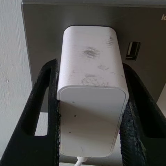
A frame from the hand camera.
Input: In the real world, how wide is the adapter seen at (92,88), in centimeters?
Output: 3.0 centimeters
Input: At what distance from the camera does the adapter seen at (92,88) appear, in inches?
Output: 3.6 inches
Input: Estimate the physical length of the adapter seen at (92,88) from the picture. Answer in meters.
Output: 0.069 meters
